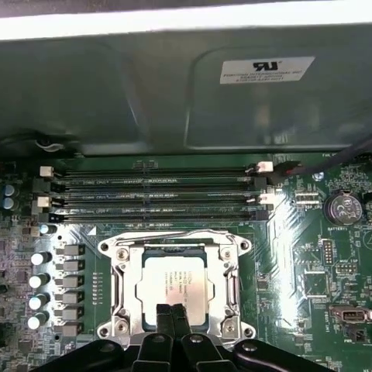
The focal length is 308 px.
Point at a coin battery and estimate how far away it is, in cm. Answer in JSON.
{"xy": [343, 207], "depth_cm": 20.0}
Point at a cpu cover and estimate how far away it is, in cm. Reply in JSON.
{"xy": [175, 247], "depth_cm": 20.3}
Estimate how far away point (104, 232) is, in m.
0.211
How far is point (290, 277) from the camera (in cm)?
20.1
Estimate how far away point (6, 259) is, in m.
0.213
